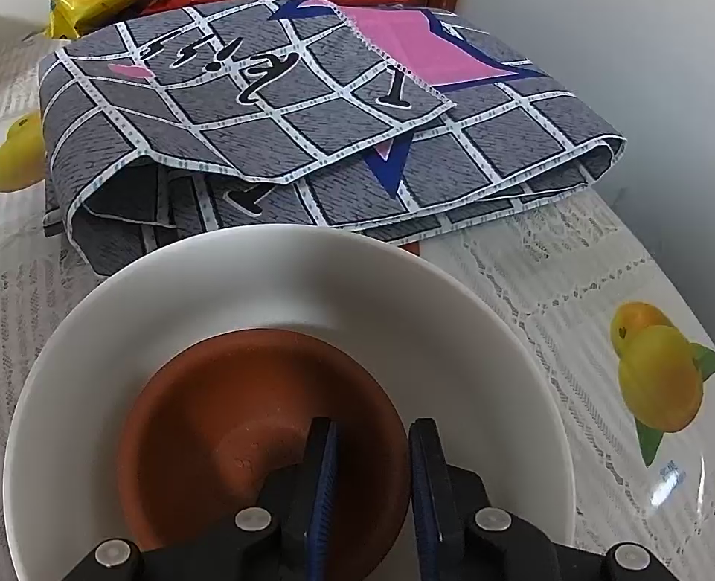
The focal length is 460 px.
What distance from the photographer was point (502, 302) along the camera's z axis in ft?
0.596

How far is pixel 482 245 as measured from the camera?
0.197 m

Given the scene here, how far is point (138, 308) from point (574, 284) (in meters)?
0.179

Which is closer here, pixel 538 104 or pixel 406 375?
pixel 406 375

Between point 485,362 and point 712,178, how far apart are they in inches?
12.14

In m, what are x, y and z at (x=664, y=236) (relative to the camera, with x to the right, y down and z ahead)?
(0.261, -0.050, 0.326)

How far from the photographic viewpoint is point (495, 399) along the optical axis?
10.3 centimetres

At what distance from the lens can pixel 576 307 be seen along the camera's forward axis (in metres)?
0.187

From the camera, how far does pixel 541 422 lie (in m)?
0.094

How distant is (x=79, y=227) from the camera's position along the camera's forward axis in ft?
0.392

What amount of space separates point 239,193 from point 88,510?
0.121m

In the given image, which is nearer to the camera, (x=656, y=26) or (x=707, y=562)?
(x=707, y=562)

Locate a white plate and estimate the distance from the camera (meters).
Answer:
[289,286], 0.117 meters

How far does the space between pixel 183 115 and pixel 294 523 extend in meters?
0.163

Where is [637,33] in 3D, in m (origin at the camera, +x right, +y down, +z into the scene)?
(0.224, -0.214, 0.278)

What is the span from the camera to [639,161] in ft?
1.069

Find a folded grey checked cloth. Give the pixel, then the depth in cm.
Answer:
[304,108], 19.7 cm

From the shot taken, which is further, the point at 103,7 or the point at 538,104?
the point at 103,7

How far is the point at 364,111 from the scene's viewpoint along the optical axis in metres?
0.197
